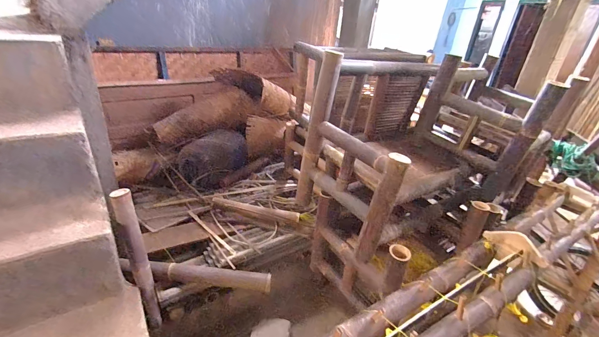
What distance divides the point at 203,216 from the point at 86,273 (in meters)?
0.72

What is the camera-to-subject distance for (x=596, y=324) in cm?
143.8

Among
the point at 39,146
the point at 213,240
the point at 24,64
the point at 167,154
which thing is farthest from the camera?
the point at 167,154

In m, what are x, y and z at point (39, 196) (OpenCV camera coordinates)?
(-0.993, 0.105, 1.139)

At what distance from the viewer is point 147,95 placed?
2255 millimetres

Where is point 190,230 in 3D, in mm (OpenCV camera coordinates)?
(-627, 358, 1722)

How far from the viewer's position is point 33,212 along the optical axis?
115.3cm

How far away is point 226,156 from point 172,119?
18.24 inches

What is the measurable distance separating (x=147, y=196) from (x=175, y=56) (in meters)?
1.16

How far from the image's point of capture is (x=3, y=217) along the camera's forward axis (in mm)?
1097

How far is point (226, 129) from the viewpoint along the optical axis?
2.23m

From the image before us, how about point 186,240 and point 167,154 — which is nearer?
point 186,240

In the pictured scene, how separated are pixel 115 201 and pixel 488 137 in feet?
5.50

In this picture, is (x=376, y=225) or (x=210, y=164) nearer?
(x=376, y=225)

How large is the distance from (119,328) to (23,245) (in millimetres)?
460

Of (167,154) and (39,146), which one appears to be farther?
(167,154)

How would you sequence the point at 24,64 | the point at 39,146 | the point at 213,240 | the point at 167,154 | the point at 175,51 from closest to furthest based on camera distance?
1. the point at 39,146
2. the point at 24,64
3. the point at 213,240
4. the point at 167,154
5. the point at 175,51

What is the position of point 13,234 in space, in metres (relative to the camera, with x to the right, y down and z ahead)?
(-1.089, 0.250, 1.137)

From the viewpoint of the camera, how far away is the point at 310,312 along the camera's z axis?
161.0cm

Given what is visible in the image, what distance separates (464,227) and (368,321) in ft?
3.19

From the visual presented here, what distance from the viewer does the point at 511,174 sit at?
157.5 cm

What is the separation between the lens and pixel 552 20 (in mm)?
2076

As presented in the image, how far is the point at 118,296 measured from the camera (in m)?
1.18
